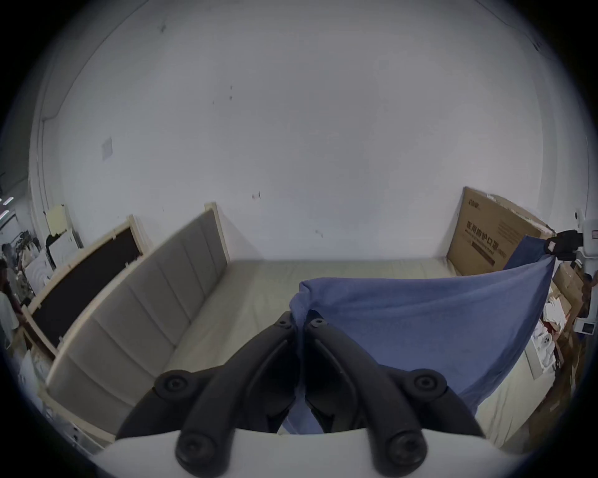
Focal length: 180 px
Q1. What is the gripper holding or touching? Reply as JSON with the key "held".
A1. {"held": "blue cloth"}

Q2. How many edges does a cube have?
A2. Twelve edges

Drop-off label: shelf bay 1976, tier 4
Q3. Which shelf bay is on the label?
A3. Bay 1976

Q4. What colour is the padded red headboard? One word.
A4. Grey

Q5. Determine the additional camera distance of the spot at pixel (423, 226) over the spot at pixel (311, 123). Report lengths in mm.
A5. 181

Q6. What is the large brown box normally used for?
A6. Packing and storing goods

